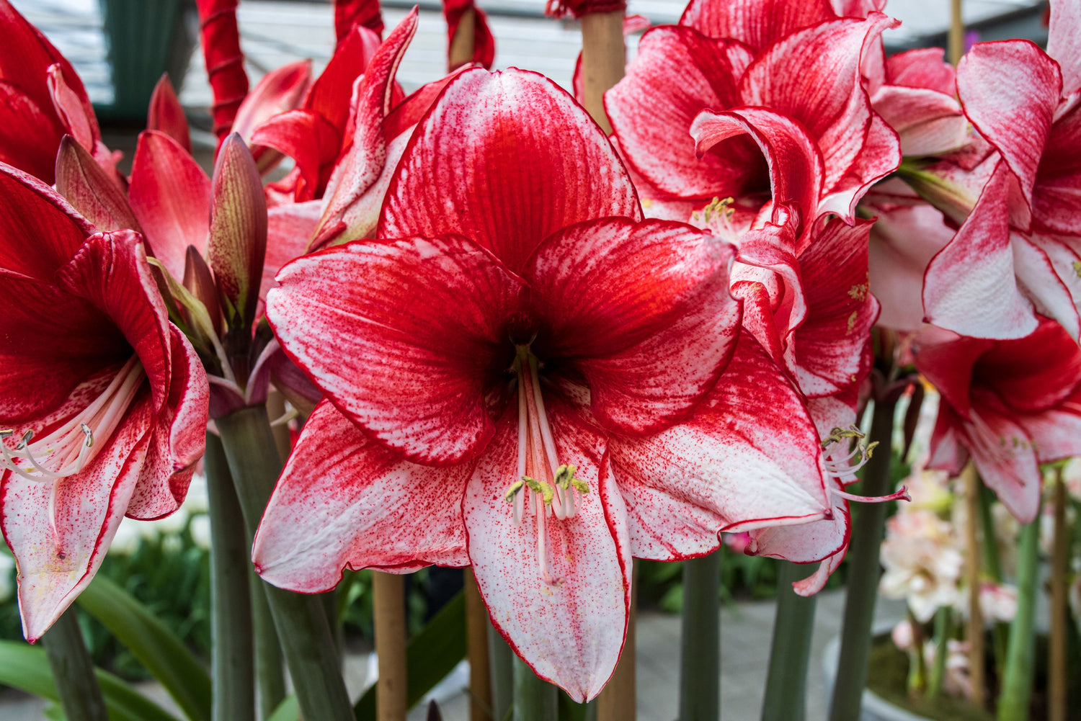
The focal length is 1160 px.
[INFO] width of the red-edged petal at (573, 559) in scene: 4.3 cm
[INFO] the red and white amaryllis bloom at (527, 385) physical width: 15.4 cm
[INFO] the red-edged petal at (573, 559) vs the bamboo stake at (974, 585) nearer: the red-edged petal
